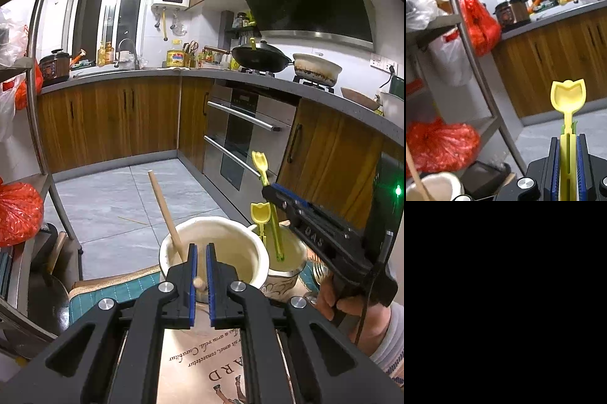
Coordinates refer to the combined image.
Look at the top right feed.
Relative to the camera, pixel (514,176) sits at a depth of 82.5 cm.
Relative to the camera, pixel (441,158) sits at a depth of 55.0 cm.
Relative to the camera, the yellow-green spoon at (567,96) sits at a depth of 13.7 cm.
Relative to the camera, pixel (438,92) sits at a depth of 106.4 cm.
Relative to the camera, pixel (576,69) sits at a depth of 140.3 cm.
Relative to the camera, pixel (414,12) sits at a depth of 51.6 cm.
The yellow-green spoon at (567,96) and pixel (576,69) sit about 136.3 cm from each other.
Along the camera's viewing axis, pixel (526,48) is 149.2 cm out.
